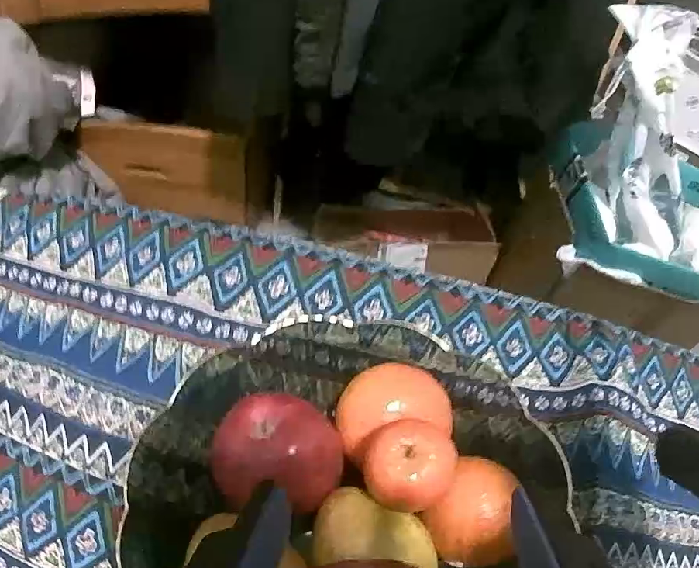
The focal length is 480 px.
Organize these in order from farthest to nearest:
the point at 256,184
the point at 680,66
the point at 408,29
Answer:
1. the point at 256,184
2. the point at 680,66
3. the point at 408,29

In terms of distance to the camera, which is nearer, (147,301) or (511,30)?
(147,301)

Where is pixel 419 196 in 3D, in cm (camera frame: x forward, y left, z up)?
(83.0, -12.1, 15.6)

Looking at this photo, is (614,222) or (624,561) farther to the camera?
(614,222)

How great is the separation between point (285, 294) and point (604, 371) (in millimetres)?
236

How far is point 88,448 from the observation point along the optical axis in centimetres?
25.9

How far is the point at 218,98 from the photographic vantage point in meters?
0.542

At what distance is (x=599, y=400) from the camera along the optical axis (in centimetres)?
28.2

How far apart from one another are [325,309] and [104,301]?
16.6cm

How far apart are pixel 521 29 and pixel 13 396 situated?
0.635 metres

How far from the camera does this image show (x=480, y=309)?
342mm

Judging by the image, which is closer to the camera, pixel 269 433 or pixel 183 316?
pixel 269 433

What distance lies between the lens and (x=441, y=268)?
2.356 feet

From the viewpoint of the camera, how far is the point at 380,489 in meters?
0.199

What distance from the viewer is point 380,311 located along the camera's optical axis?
1.101 ft

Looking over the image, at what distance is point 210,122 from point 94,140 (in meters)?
0.223

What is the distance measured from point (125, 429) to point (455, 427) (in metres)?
0.210

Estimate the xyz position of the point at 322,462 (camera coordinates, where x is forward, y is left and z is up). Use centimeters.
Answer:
(22.1, 1.4, -8.6)

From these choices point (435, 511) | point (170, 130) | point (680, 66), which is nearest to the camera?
point (435, 511)

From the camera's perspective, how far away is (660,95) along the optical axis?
42.5 cm

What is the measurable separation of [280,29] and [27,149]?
1.302ft

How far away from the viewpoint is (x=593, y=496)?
24.1 cm

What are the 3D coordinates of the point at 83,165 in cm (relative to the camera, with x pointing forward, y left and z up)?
(73.0, 46.8, 22.5)
